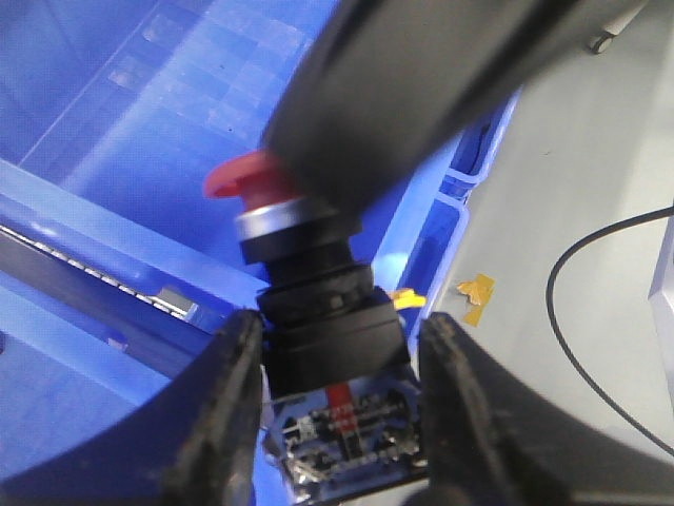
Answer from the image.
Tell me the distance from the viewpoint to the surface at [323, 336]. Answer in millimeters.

116 mm

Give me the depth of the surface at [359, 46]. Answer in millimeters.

82 mm

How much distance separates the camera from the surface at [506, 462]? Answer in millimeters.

73 mm

